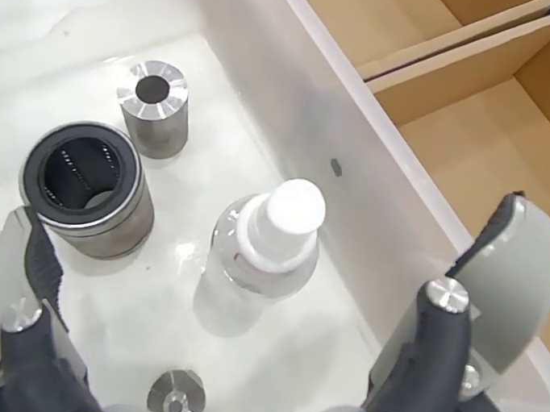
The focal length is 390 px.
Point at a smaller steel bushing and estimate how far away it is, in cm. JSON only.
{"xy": [155, 111], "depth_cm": 20.5}
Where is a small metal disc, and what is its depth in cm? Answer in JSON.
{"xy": [173, 401], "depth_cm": 15.8}
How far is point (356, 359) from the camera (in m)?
0.216
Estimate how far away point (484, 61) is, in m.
0.245
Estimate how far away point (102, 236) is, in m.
0.177
